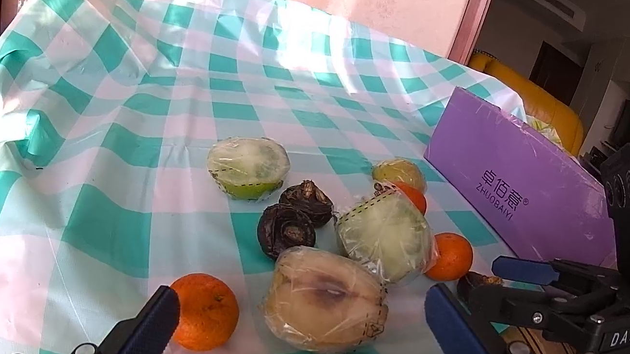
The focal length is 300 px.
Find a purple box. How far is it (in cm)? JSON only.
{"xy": [527, 186], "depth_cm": 25.4}
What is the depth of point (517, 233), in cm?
26.7
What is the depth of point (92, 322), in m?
0.10
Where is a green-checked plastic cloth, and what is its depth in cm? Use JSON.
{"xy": [77, 195], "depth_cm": 14.5}
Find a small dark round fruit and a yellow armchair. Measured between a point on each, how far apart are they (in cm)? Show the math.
Small dark round fruit: pixel (282, 228), depth ≈ 18.1 cm
Yellow armchair: pixel (540, 104), depth ≈ 116.0 cm
Difference in the image plane ≈ 140.2 cm
Depth difference = 116.0 − 18.1 = 97.9 cm
Total distance = √(difference in the image plane² + depth difference²) = √(140.2² + 97.9²) = 171.0 cm
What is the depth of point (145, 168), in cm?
22.1
